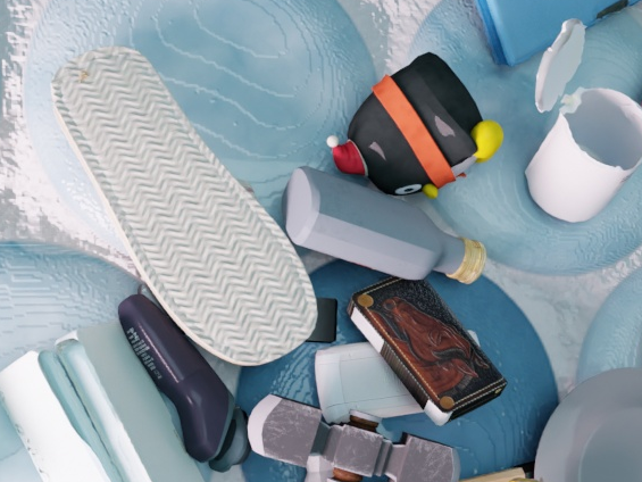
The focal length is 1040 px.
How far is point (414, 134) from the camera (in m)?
0.762
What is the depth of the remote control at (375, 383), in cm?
81.7
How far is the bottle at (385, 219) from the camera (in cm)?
79.7
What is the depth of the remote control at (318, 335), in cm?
78.8
